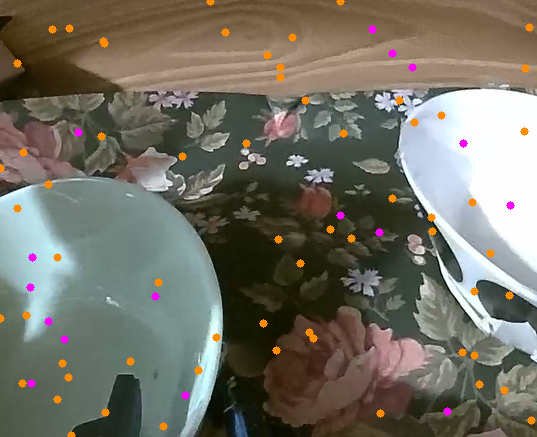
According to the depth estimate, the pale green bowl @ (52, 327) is 0.158 metres from the camera.
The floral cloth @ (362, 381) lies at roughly 0.137 metres from the camera.
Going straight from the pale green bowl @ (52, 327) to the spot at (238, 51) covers 0.176 metres.
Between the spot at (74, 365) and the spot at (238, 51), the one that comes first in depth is the spot at (74, 365).
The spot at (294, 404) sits 0.134 metres from the camera.
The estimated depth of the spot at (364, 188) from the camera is 0.211 metres.
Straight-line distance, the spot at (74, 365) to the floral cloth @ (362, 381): 0.110 metres.
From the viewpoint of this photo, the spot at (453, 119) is 0.180 metres away.
